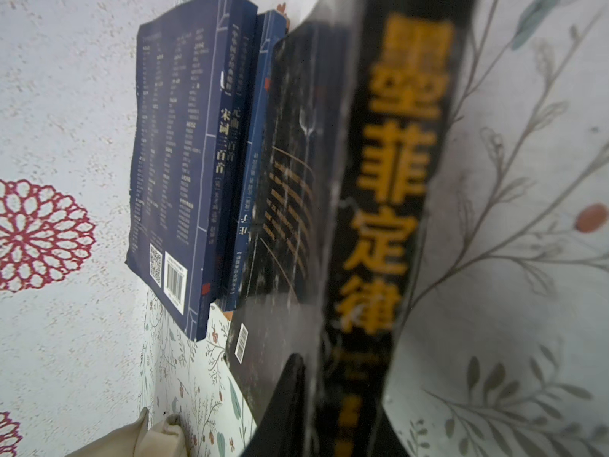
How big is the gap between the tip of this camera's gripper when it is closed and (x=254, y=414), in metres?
0.099

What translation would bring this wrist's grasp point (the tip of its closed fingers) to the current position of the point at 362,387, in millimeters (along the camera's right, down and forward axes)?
(4, -18, -42)

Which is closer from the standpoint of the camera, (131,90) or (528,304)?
(528,304)

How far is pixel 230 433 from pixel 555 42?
1.033ft

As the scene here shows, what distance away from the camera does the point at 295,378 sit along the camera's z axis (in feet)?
0.267

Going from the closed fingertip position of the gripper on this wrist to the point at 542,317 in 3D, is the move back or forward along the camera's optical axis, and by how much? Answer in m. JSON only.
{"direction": "back", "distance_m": 0.022}

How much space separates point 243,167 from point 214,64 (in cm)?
5.3

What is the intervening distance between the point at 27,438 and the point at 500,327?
0.806 m

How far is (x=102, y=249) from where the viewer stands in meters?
0.491

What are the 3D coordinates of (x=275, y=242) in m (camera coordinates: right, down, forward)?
(-0.015, 0.007, 0.137)

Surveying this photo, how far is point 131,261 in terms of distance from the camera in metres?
0.244

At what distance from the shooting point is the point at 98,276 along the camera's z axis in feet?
1.648

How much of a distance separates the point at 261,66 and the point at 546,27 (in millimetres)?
126

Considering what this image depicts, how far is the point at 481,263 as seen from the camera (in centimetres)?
8.6

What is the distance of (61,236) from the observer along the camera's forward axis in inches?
17.78

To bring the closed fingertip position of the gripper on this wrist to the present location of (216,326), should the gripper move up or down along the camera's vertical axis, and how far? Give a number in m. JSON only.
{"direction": "down", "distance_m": 0.043}

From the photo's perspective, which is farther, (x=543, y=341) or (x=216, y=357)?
(x=216, y=357)

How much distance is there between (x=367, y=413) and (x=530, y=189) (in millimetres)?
79

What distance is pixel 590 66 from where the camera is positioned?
64mm

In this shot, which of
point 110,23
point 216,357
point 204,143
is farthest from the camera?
point 110,23

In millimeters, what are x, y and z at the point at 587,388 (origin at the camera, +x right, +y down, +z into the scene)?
(80, 42, 67)

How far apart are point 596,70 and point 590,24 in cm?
1.3

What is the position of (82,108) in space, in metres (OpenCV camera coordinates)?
(-0.333, -0.170, 0.411)

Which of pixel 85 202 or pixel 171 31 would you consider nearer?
pixel 171 31

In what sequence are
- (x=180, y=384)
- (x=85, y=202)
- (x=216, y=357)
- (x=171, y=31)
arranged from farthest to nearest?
(x=85, y=202)
(x=180, y=384)
(x=216, y=357)
(x=171, y=31)

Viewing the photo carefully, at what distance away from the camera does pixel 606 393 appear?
0.209ft

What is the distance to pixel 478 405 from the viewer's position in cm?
8.7
